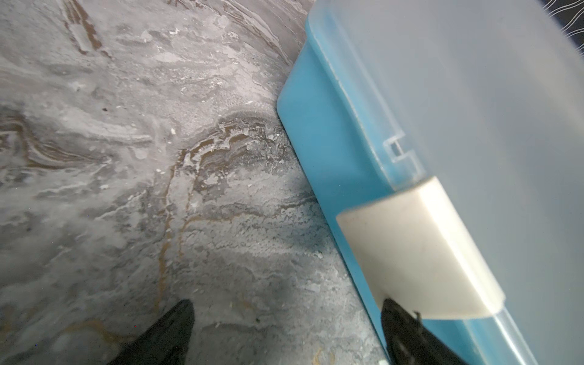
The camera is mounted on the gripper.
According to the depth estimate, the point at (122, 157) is 113 millimetres from the camera.
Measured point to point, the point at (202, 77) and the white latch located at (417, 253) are 168 millimetres apart.
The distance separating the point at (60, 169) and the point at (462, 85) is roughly 178 millimetres.
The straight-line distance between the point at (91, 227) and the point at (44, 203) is 21 millimetres.
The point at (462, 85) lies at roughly 74 millimetres from the camera.
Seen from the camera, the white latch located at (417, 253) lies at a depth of 80 millimetres.
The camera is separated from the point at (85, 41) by 125 millimetres.
